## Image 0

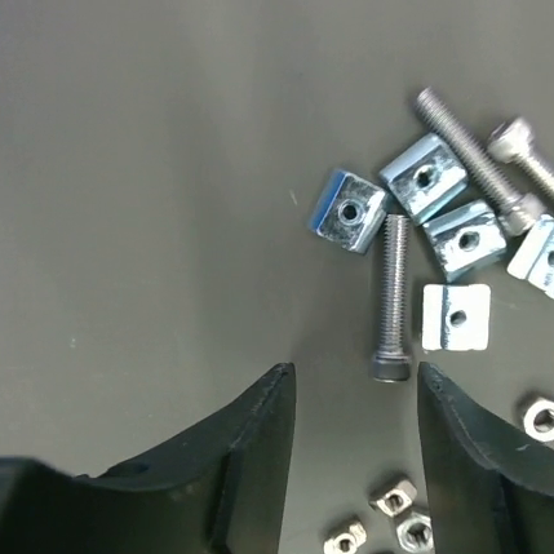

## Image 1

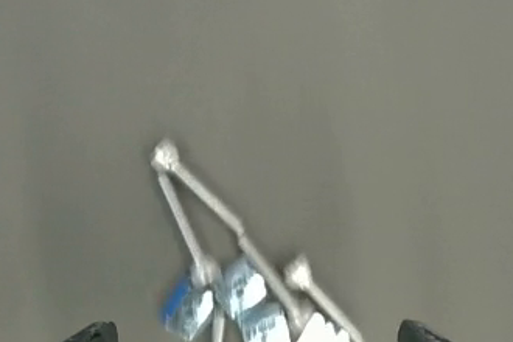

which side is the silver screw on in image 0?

Right.

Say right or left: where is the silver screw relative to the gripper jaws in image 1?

Left.

